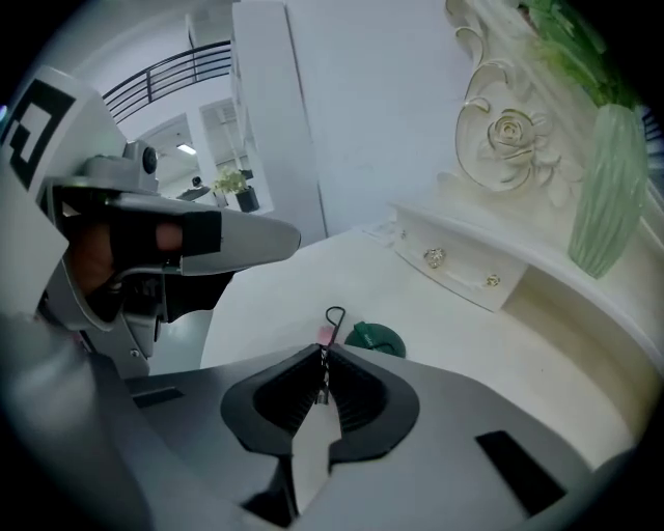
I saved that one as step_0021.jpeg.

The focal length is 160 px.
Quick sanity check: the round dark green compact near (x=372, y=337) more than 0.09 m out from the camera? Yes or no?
Yes.
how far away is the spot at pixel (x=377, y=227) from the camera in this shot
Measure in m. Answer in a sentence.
The camera sees the spot at pixel (x=377, y=227) at a depth of 0.333 m.
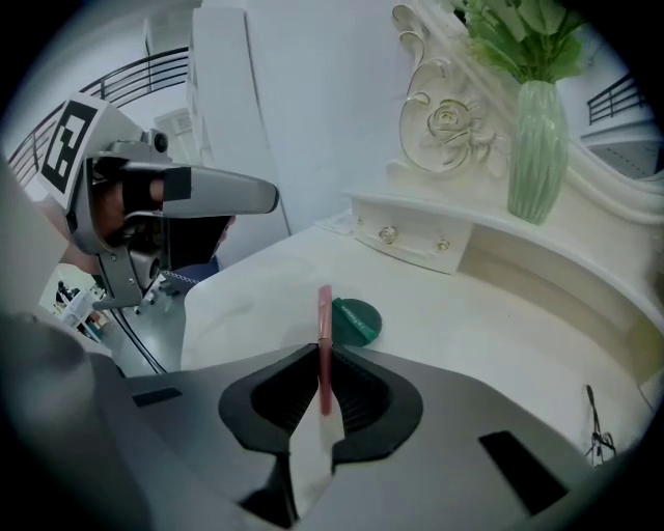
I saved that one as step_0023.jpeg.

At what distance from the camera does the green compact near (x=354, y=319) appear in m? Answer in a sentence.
The green compact near (x=354, y=319) has a depth from the camera of 0.131 m.
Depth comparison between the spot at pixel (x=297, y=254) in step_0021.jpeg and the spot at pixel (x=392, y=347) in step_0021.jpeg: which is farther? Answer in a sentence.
Ranking the spot at pixel (x=297, y=254) in step_0021.jpeg and the spot at pixel (x=392, y=347) in step_0021.jpeg by depth, the farther comes out as the spot at pixel (x=297, y=254) in step_0021.jpeg.
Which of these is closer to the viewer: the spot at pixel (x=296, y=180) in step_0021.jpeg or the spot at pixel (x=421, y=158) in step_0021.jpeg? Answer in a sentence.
Of the two, the spot at pixel (x=296, y=180) in step_0021.jpeg and the spot at pixel (x=421, y=158) in step_0021.jpeg, the one nearest the camera is the spot at pixel (x=421, y=158) in step_0021.jpeg.
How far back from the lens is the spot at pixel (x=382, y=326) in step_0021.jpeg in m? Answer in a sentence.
The range from the camera to the spot at pixel (x=382, y=326) in step_0021.jpeg is 0.141 m.
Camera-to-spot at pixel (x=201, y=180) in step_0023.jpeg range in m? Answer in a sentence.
The depth of the spot at pixel (x=201, y=180) in step_0023.jpeg is 0.070 m.
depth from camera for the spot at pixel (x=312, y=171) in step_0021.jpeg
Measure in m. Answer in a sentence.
In camera coordinates, the spot at pixel (x=312, y=171) in step_0021.jpeg has a depth of 0.681 m.
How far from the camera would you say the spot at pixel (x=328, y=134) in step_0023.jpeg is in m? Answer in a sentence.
The estimated depth of the spot at pixel (x=328, y=134) in step_0023.jpeg from the camera is 0.364 m.
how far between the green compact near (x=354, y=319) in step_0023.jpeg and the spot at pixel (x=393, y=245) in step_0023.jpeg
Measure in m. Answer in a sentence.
The distance of the green compact near (x=354, y=319) in step_0023.jpeg from the spot at pixel (x=393, y=245) in step_0023.jpeg is about 0.122 m.
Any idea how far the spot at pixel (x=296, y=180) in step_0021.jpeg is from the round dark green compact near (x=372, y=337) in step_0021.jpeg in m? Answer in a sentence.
The real-world distance between the spot at pixel (x=296, y=180) in step_0021.jpeg and the round dark green compact near (x=372, y=337) in step_0021.jpeg is approximately 0.748 m.
